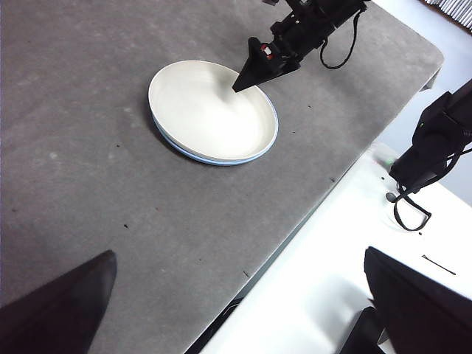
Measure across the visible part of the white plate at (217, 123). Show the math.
True span ≈ 21.0 cm
Edges: (151, 81), (273, 142)
Span in the image = √((273 − 151)² + (142 − 81)²) = 136 px
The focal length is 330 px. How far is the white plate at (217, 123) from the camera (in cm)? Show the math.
Depth = focal length × true span ÷ span in the image = 330 × 21.0 ÷ 136 = 51.0 cm
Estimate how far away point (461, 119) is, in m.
0.450
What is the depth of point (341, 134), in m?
0.612
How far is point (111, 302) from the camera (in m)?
0.364
